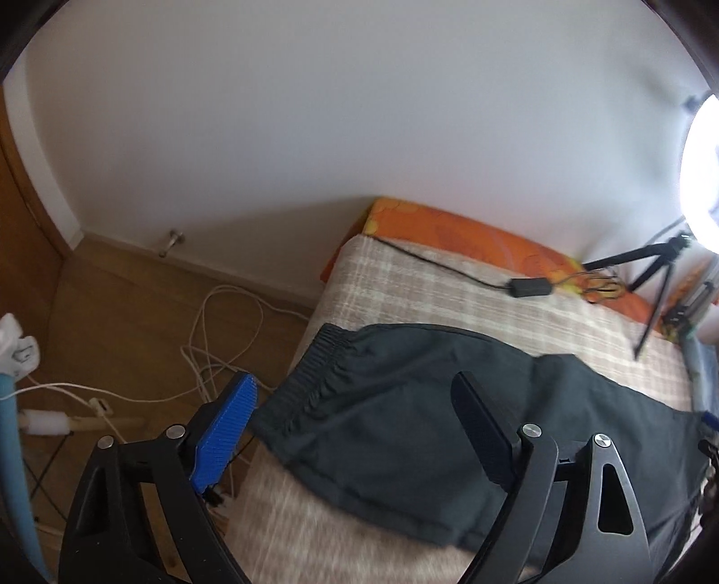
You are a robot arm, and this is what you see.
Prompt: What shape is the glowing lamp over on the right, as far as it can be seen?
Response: Round, curved like a ring

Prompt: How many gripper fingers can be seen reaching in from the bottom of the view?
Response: Two

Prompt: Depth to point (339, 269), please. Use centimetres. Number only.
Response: 28.7

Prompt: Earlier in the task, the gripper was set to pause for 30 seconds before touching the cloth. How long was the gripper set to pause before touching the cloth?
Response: It was set to pause for 30 seconds.

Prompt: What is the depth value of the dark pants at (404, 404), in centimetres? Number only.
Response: 19.1

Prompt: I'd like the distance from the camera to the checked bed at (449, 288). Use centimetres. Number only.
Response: 27.4

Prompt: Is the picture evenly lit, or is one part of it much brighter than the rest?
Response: Much brighter at the right edge

